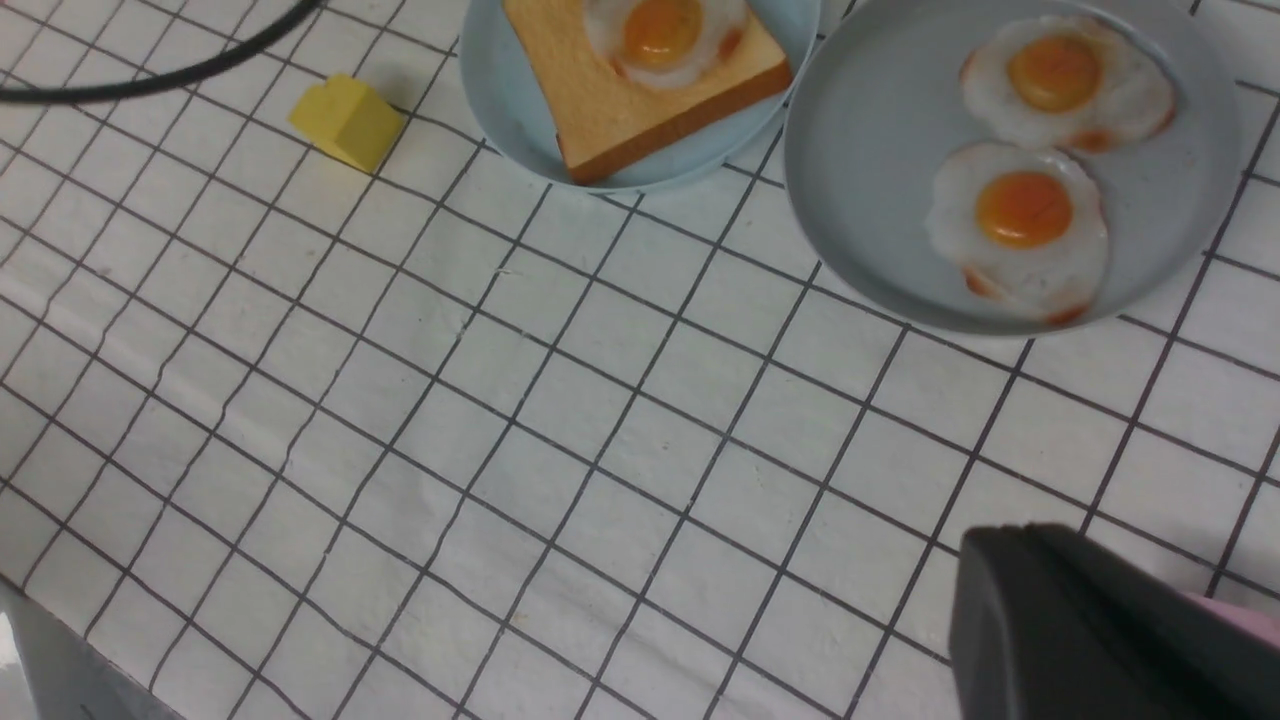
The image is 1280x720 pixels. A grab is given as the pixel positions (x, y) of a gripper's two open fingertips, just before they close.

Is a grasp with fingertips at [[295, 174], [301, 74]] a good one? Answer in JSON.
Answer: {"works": false, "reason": "slips"}

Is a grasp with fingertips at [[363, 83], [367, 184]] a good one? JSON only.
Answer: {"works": true}

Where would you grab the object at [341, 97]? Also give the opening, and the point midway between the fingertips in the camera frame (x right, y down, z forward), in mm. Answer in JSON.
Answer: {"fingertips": [[315, 171], [398, 87]], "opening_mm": 64, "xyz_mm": [-164, -134, 494]}

